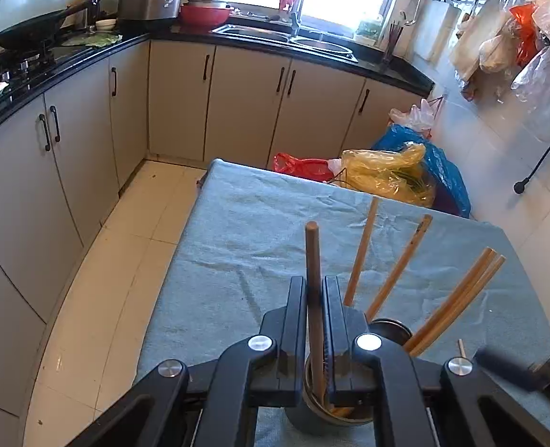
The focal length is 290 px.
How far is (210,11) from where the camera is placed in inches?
49.65

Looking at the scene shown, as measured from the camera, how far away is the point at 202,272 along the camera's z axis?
0.368 metres

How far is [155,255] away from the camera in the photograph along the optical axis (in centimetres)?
121.1

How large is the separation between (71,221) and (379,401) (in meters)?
1.231

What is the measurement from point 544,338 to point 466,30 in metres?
1.150

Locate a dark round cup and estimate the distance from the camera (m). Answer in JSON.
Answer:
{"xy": [318, 417], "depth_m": 0.197}

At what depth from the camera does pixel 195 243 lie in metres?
0.398

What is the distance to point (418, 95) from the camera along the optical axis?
4.061 ft

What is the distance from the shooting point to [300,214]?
484 mm

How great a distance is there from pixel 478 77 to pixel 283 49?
85.4 centimetres

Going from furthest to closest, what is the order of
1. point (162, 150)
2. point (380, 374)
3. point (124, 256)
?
point (162, 150), point (124, 256), point (380, 374)

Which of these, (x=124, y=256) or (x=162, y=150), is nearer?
(x=124, y=256)

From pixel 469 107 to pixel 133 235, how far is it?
1.550 metres

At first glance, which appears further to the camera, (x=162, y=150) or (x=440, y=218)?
(x=162, y=150)

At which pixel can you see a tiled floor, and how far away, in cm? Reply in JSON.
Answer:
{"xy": [92, 294], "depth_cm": 100.6}

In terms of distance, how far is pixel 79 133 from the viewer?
87.6 centimetres

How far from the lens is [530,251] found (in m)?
0.557

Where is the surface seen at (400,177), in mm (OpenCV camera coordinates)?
(397, -147, 864)

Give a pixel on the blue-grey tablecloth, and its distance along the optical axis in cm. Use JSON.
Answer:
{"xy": [241, 271], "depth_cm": 38.2}

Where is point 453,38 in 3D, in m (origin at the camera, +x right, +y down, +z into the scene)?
(0.817, -0.880, 0.984)
